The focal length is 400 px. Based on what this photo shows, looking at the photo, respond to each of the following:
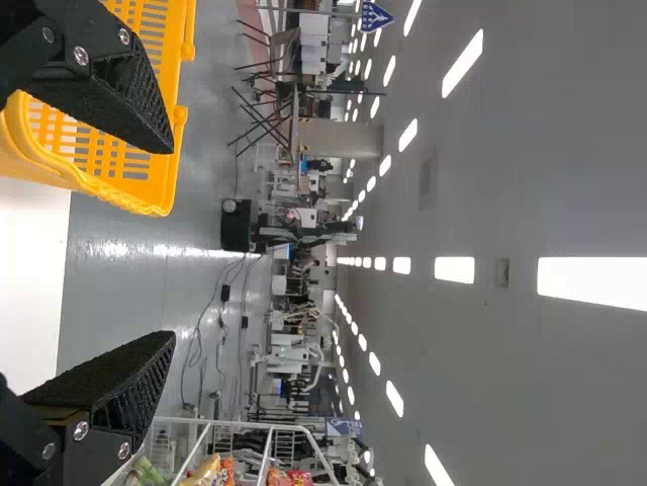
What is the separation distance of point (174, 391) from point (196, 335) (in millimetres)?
624

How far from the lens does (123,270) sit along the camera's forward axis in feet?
7.450

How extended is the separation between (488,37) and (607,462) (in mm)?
3777

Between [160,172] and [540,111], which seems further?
[540,111]

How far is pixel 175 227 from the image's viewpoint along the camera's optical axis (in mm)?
3056

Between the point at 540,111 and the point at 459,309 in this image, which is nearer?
the point at 540,111

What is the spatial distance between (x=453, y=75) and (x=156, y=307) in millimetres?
4310

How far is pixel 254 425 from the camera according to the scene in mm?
1745

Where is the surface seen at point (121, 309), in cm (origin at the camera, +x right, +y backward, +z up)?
(-118.0, -226.8, -39.3)

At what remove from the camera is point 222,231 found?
4410mm

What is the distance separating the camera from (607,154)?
7.661 ft

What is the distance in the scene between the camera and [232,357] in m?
5.437

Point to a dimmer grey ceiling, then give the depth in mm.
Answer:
(526, 132), 3242 mm

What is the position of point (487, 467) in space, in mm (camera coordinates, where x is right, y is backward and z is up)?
(1423, -3518, -2023)

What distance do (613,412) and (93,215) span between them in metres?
2.925

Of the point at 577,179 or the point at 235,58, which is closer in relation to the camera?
the point at 577,179

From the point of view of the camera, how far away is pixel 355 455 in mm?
3553

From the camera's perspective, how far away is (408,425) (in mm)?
5941
